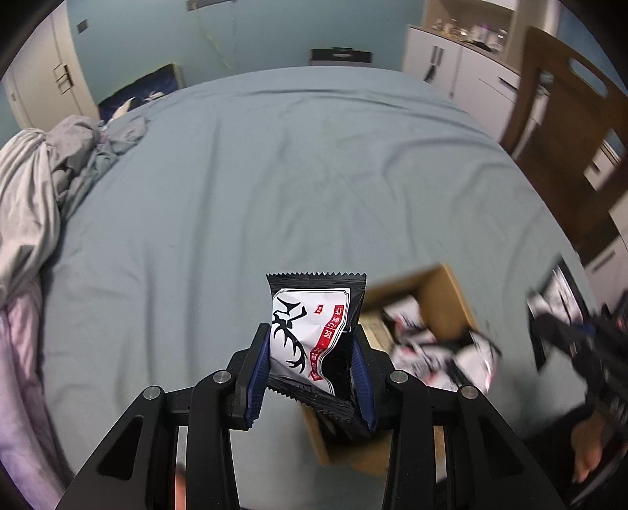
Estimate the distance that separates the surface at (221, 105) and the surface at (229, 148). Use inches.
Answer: Approximately 9.7 in.
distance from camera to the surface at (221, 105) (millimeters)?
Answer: Approximately 505 mm.
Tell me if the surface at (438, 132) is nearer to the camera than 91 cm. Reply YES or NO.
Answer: YES.
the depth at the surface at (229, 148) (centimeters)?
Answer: Approximately 39.9 cm.
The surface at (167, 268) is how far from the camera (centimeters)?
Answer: Approximately 28.1 cm.
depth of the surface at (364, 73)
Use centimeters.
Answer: Approximately 65.0 cm.
